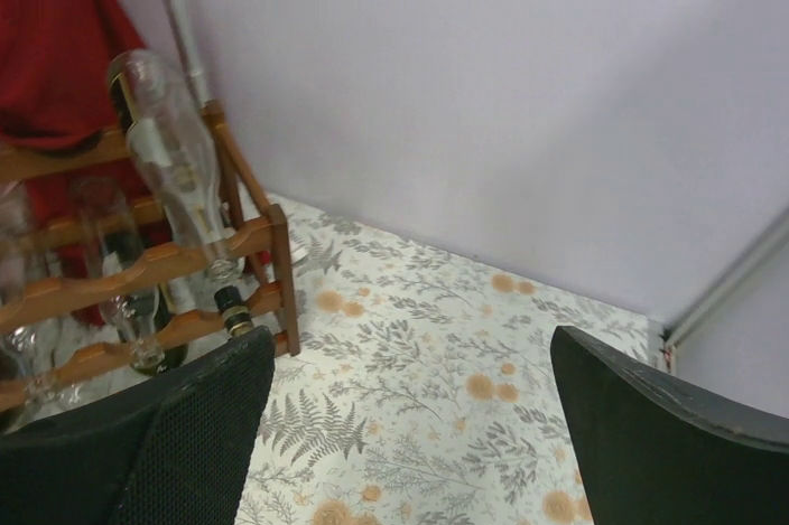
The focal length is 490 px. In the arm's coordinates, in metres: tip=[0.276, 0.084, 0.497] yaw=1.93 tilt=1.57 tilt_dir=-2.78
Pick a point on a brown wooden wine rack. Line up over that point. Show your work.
Brown wooden wine rack: pixel (57, 296)
Going straight down, the gripper lands: below the image
Gap right in the image ~ -0.283 m
Gap up in the image ~ 0.170 m
Image right, in the arm's axes = (cos(yaw), sin(yaw)) = (cos(1.93), sin(1.93)) = (-0.352, 0.936)
Image up, in the arm's axes = (-sin(yaw), cos(yaw)) = (-0.936, -0.352)
Move = gap right * image right + gap up * image up = -0.283 * (-0.352, 0.936) + 0.170 * (-0.936, -0.352) = (-0.060, -0.325) m
Target = tip + move = (0.276, 0.084) + (-0.060, -0.325) = (0.216, -0.241) m
Distance to move = sqrt((-0.060)**2 + (-0.325)**2) = 0.330 m
Lined up already (within 0.02 m)? 0.330 >= 0.02, so no
